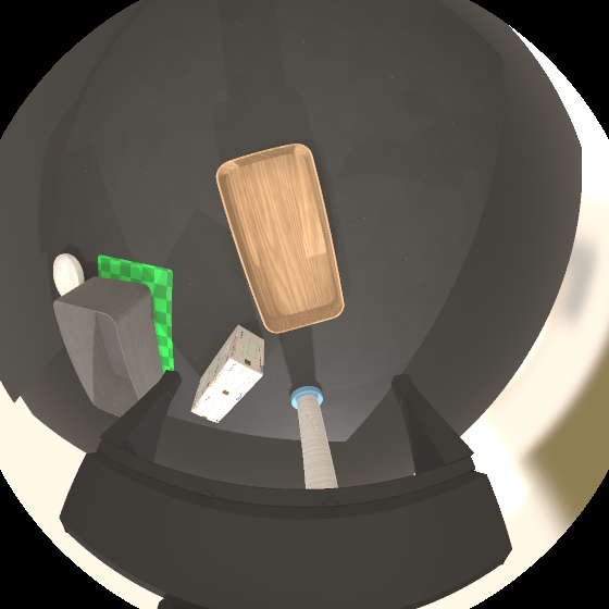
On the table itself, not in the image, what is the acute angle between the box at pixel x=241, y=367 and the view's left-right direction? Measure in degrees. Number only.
50

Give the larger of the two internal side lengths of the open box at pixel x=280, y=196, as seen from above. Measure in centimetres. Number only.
31

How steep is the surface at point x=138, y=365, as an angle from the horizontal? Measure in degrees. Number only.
90

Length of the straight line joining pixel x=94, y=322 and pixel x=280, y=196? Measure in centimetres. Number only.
56

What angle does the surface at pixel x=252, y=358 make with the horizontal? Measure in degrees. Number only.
90

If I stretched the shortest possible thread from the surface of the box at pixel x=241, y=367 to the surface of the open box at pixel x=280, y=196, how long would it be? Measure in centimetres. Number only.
6

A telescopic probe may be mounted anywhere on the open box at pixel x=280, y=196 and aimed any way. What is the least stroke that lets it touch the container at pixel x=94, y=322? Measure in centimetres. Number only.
23

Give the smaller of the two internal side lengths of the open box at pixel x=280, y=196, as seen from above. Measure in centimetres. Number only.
15

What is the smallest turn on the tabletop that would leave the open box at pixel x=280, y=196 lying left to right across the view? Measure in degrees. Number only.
77

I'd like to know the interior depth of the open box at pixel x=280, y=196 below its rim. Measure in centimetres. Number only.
6

